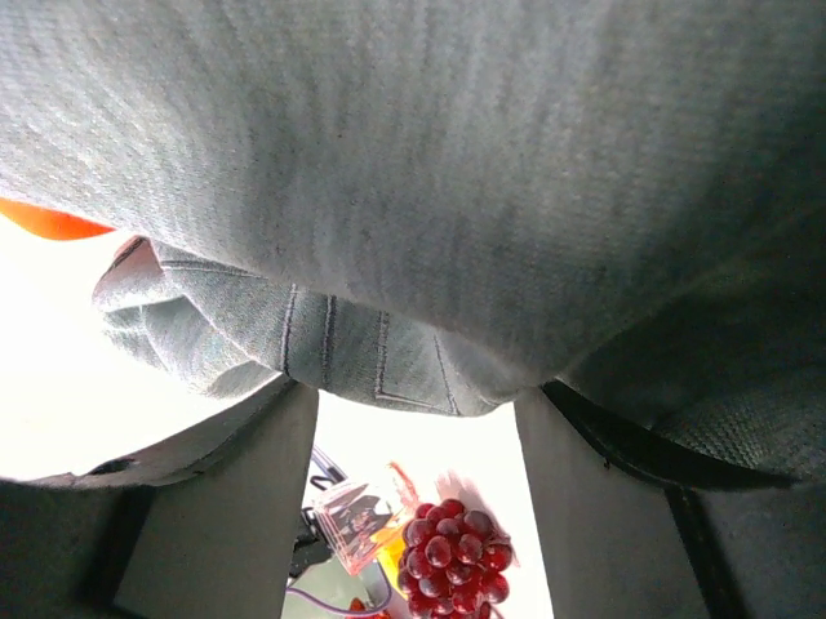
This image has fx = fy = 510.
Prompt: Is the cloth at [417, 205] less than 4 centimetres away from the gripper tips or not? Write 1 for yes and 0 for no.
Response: 0

